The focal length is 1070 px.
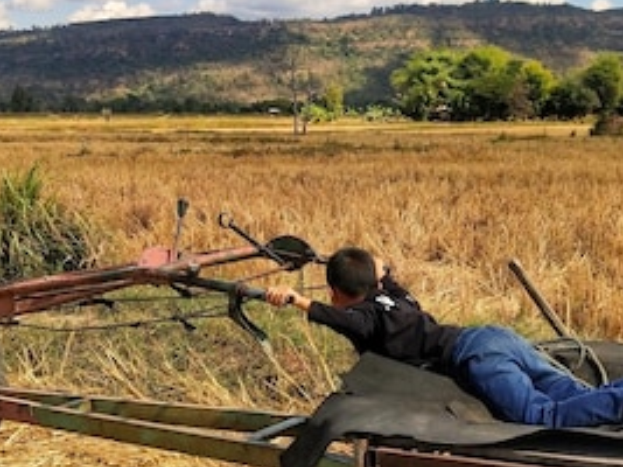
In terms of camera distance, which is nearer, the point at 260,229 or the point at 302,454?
the point at 302,454

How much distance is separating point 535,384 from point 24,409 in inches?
89.0

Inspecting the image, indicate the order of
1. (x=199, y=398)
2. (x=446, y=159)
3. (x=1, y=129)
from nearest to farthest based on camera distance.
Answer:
(x=199, y=398), (x=446, y=159), (x=1, y=129)

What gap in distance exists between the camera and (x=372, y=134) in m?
68.4

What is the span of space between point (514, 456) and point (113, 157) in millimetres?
35278

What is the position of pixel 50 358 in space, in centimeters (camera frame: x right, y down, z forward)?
(-200, 96, 825)

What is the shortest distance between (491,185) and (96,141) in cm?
3798

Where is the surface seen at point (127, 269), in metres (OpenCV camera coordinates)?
(-0.86, 0.17, 5.02)

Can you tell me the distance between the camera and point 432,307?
9604 millimetres

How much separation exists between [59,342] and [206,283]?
160 inches

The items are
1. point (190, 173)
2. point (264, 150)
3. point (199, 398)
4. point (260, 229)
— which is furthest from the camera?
point (264, 150)

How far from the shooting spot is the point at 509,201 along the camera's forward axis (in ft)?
57.4

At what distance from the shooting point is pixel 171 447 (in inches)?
169

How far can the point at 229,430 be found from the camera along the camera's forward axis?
5.00 metres

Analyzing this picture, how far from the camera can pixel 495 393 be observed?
13.3 ft

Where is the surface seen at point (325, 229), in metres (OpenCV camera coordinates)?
(0.17, -0.04, 12.94)

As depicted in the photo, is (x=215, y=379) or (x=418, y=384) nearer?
(x=418, y=384)

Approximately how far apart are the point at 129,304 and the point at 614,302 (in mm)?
4438

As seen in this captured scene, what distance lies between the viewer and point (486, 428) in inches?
141

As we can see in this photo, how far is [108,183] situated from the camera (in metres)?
19.5

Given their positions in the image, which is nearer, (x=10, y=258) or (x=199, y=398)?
(x=199, y=398)

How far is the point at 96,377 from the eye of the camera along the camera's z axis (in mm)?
7757

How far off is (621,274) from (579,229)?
7.81ft
